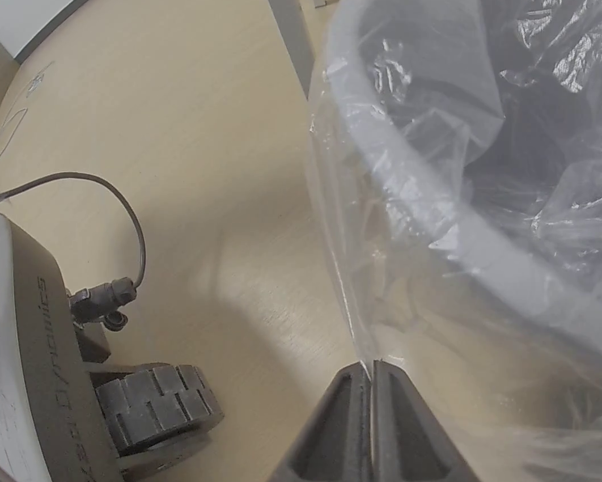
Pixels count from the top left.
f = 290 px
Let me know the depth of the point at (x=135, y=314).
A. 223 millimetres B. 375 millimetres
B.
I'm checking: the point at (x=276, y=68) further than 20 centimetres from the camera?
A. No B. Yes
B.
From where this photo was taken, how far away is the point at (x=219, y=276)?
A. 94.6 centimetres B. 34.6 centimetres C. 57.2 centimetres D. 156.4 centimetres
B.
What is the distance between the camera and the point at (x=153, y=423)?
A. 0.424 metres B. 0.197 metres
B.
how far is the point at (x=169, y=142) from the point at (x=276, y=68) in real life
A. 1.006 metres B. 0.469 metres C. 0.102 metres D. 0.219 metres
D.
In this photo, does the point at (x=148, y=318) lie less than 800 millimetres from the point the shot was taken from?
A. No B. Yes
B.
